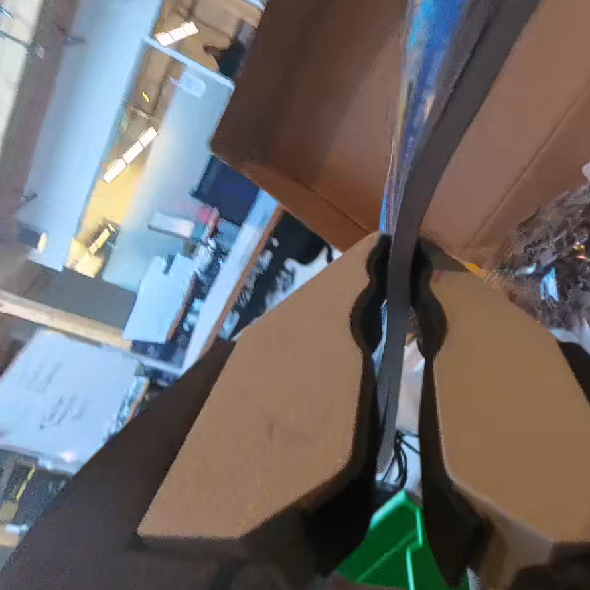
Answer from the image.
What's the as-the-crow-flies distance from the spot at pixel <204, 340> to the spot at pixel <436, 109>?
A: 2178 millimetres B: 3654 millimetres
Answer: A
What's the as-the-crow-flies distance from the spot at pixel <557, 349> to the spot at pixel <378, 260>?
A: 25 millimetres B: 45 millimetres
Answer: B
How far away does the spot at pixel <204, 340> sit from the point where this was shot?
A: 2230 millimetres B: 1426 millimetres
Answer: A
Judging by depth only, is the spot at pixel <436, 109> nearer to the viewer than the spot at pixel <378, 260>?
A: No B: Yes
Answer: B
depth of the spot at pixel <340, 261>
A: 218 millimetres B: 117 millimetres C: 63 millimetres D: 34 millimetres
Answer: B
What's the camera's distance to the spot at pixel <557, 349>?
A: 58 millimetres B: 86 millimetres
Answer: B
